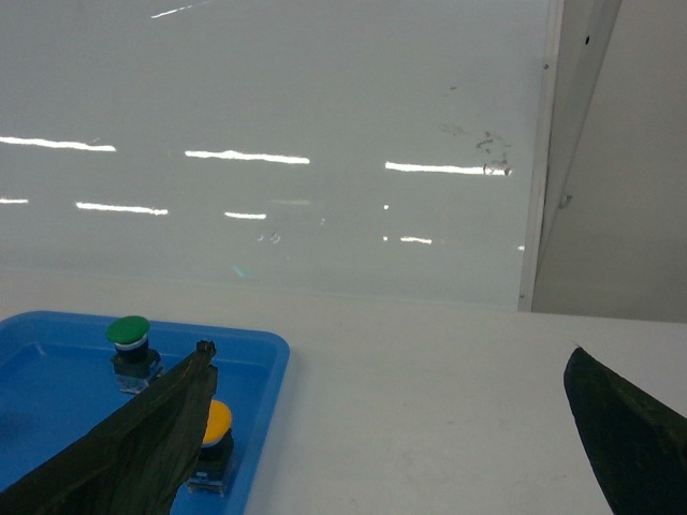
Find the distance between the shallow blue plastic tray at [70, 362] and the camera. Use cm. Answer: approximately 46.9 centimetres
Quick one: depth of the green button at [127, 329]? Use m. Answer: approximately 0.403 metres
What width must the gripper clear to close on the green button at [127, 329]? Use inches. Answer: approximately 1.4 inches
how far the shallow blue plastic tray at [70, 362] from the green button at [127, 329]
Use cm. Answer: approximately 12.6 centimetres
